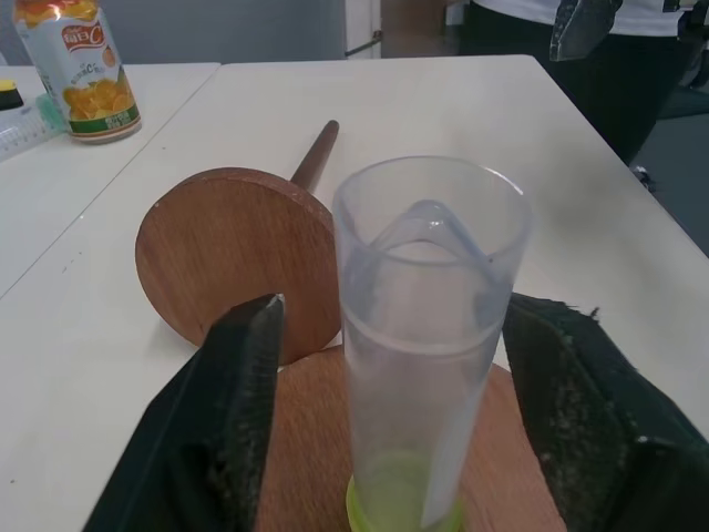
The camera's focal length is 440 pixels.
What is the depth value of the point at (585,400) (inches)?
2.5 in.

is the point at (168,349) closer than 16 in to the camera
Yes.

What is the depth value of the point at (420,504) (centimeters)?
10.0 cm.

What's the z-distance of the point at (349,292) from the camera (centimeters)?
7.4 cm.

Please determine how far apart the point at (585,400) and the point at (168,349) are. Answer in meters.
0.192 m.

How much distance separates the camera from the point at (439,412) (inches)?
3.3 in.

